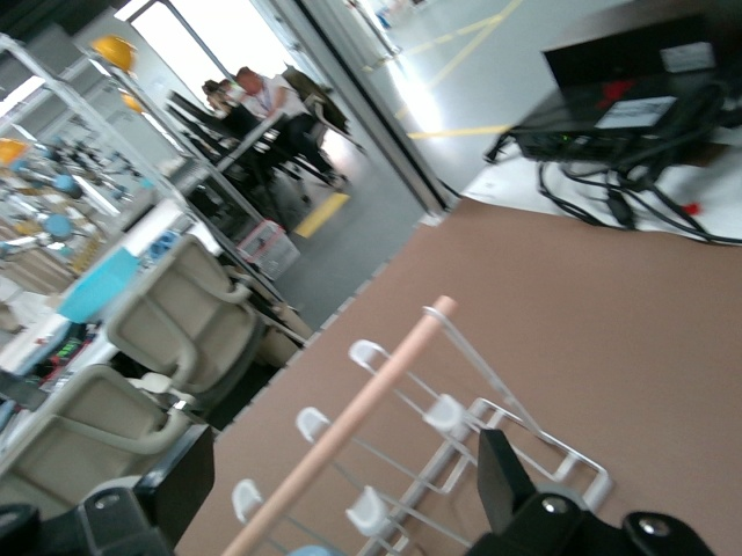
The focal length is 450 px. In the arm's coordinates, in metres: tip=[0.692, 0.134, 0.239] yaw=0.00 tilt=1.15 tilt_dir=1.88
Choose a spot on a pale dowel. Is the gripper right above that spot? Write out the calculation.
Pale dowel: pixel (336, 437)
Where the gripper would land: below the image
Error right in the image ≈ -0.061 m
Error up in the image ≈ 0.073 m
Image right, in the arm's axes = (cos(yaw), sin(yaw)) = (cos(0.00), sin(0.00)) = (1.000, 0.000)
Image up, in the arm's axes = (-sin(yaw), cos(yaw)) = (0.000, 1.000)
Move = error right × image right + error up × image up = -0.061 × (1.000, 0.000) + 0.073 × (0.000, 1.000) = (-0.061, 0.073) m
New position = tip + move = (0.692, 0.134) + (-0.061, 0.073) = (0.631, 0.207) m
Length of the move = √((-0.061)² + 0.073²) = 0.095 m
Lined up (within 0.02 m)? 0.095 ≥ 0.02, so no
